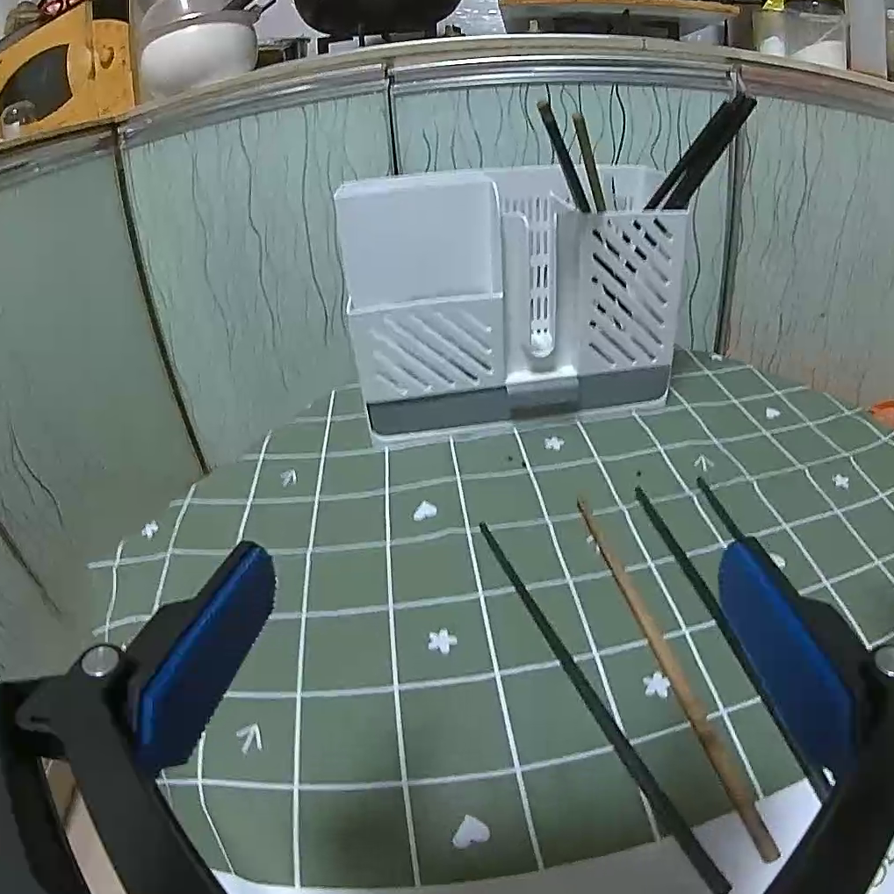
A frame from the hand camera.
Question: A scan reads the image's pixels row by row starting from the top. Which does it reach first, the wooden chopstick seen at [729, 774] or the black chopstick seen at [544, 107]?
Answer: the black chopstick

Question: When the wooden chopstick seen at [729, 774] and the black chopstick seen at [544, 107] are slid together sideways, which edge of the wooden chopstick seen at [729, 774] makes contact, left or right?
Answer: left

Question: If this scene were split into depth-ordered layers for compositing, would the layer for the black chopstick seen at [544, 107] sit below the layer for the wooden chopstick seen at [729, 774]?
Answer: yes

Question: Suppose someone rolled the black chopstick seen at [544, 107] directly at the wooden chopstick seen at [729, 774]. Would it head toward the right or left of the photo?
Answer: right

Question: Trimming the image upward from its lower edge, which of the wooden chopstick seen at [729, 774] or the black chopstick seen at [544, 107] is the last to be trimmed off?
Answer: the black chopstick

